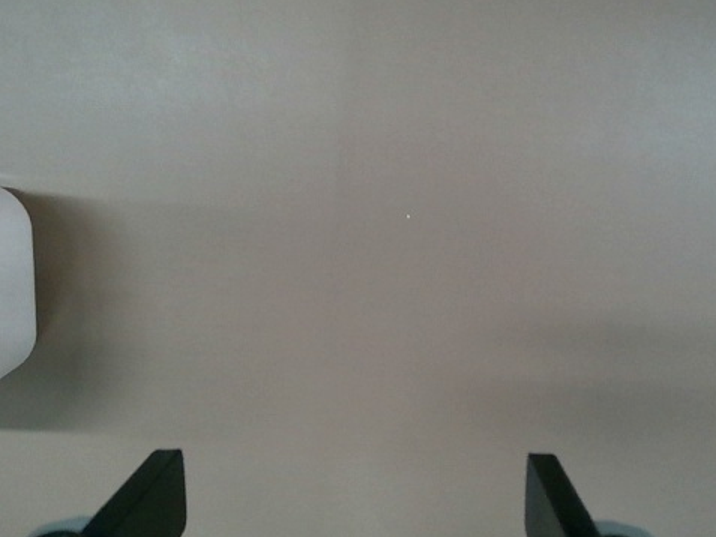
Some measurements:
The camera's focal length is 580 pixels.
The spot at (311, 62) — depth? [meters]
0.573 meters.
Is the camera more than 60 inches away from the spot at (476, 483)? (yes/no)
no
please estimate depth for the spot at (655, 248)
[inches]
Approximately 22.9 inches.
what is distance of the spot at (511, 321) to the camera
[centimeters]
I'd estimate 60.6 centimeters.
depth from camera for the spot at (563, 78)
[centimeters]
It's about 56.0 centimeters away.
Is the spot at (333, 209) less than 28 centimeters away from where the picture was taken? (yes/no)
no
